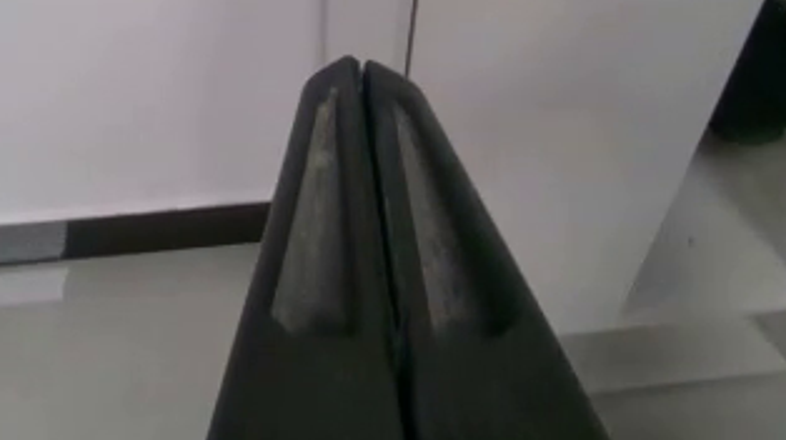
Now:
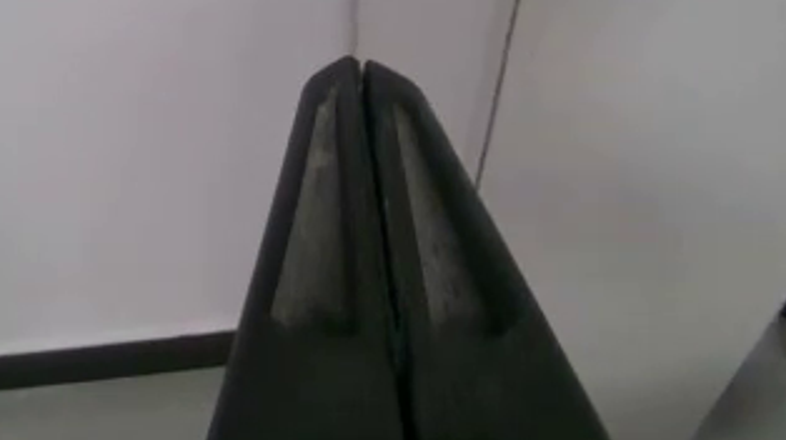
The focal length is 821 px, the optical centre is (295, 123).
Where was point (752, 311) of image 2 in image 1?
[692, 101]
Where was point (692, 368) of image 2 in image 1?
[641, 168]
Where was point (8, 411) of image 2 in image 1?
[6, 282]
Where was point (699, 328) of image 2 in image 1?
[645, 118]
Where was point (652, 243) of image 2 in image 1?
[596, 9]
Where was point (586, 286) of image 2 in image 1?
[540, 55]
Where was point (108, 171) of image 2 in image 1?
[107, 21]
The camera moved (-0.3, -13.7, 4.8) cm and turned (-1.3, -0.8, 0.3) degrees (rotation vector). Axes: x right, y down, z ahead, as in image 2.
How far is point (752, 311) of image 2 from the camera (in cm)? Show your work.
Same point in image 1: (692, 101)
Lens distortion: small
Without the rotation = (692, 101) rotated by (1.3, 0.8, -0.3) degrees = (706, 80)
Shift in y = 80 - 311 = -231 px
Pixels from centre = 80 - 123 = -43 px
Depth = (focal length * move down - pixels from centre * move ahead) / shift = (821 * (-13.7) - (-43) * 4.8) / (-231) = (-11247.7 - (-206.4)) / (-231) = -11041.3 / (-231) = 47.8 cm
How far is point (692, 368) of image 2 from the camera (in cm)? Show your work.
Same point in image 1: (641, 168)
Lens distortion: small
Without the rotation = (641, 168) rotated by (1.3, 0.8, -0.3) degrees = (654, 148)
Shift in y = 148 - 368 = -220 px
Pixels from centre = 148 - 123 = 25 px
Depth = (focal length * move down - pixels from centre * move ahead) / shift = (821 * (-13.7) - 25 * 4.8) / (-220) = (-11247.7 - 120) / (-220) = -11367.7 / (-220) = 51.7 cm
